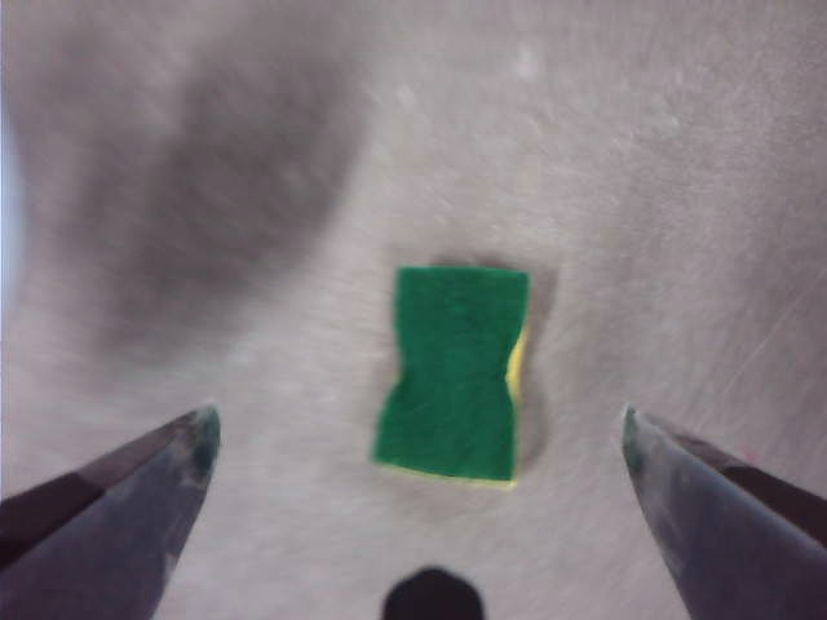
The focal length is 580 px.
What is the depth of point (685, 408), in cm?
27.7
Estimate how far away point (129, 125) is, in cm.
40.1
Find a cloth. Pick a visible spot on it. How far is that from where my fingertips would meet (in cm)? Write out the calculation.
Where the fingertips would meet: at (423, 420), depth ≈ 13.4 cm
Cloth: at (452, 373), depth ≈ 27.3 cm
Forward = object depth - fingertip depth = 27.3 - 13.4 = 13.9 cm
Right of the fingertips ≈ 1.4 cm
Down from the fingertips ≈ 0.5 cm
Distance = √(forward² + right² + down²) = √(13.9² + 1.4² + 0.5²) = 14.0 cm
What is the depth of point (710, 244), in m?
0.294
